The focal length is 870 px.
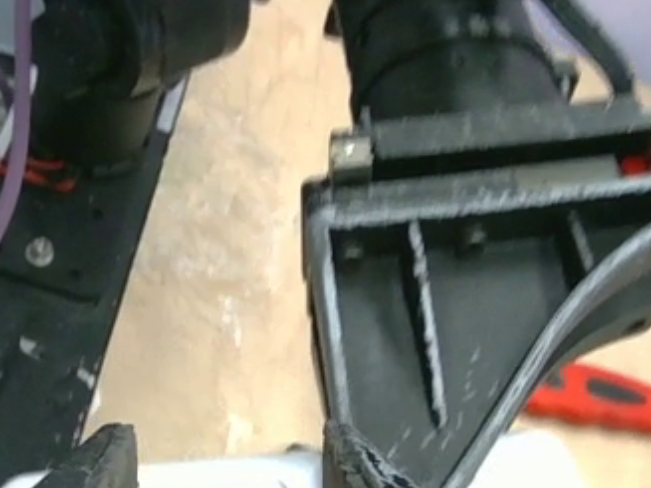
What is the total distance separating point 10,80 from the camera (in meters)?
0.473

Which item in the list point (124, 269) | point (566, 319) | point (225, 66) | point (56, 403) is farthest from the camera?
point (225, 66)

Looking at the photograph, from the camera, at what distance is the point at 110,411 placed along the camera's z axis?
1.265 feet

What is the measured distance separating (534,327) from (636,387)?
329 mm

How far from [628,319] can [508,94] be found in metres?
0.071

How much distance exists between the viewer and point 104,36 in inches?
13.88

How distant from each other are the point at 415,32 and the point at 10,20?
1.117 feet

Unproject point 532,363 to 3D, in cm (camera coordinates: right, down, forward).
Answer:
(4.5, 2.7, 19.7)

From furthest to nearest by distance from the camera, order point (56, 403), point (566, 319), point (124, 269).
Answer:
1. point (124, 269)
2. point (56, 403)
3. point (566, 319)

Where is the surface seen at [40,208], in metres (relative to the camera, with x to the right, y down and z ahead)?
(-0.145, -0.018, 0.428)

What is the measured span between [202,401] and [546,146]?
0.798 feet

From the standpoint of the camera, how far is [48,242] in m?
0.419

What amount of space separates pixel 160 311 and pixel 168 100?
5.84 inches

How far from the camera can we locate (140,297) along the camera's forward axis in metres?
0.426

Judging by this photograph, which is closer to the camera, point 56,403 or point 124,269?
point 56,403

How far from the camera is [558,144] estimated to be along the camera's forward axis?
215 millimetres

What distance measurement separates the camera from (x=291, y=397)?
0.428 metres

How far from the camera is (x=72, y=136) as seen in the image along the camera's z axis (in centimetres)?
42.3

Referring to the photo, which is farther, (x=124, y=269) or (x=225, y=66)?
(x=225, y=66)

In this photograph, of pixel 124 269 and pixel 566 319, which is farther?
pixel 124 269

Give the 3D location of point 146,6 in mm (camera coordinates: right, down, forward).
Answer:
(-74, -96, 350)

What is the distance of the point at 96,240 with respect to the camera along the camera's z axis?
0.431 metres

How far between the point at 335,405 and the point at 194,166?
31.8cm
